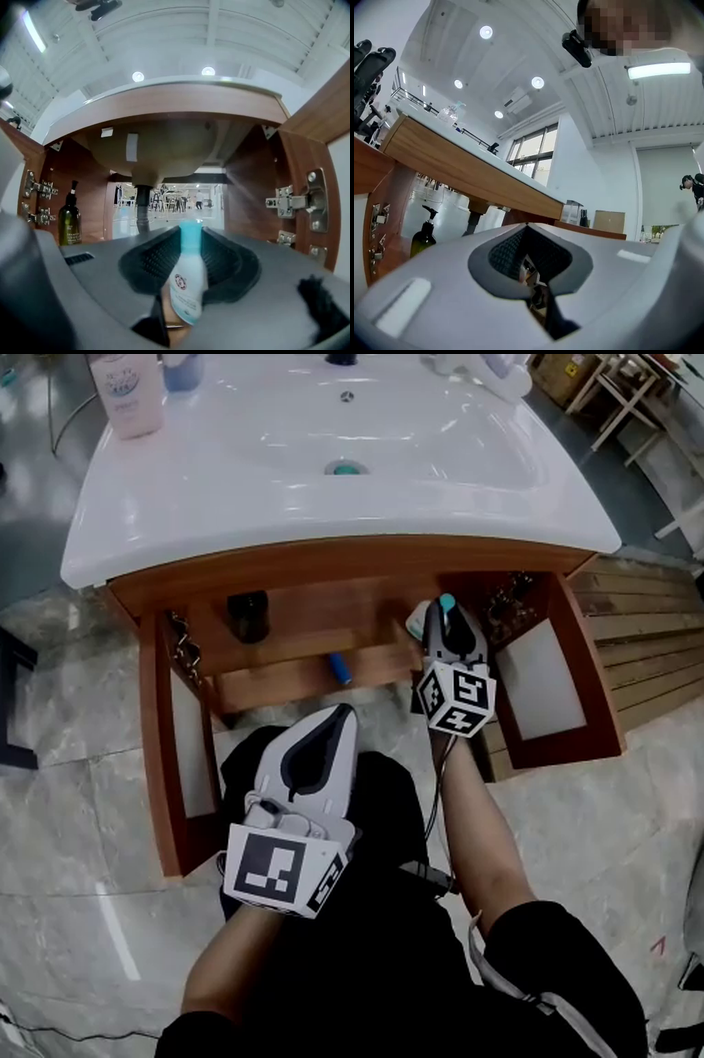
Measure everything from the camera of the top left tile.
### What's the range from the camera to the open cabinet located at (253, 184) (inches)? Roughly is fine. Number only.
8

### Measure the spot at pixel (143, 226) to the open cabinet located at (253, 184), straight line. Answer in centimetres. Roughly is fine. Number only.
29

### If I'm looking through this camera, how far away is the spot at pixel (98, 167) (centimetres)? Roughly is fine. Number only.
41

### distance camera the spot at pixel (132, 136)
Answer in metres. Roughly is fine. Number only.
0.20

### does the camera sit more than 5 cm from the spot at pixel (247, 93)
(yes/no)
Yes

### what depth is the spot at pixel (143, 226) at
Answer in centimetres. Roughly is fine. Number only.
25

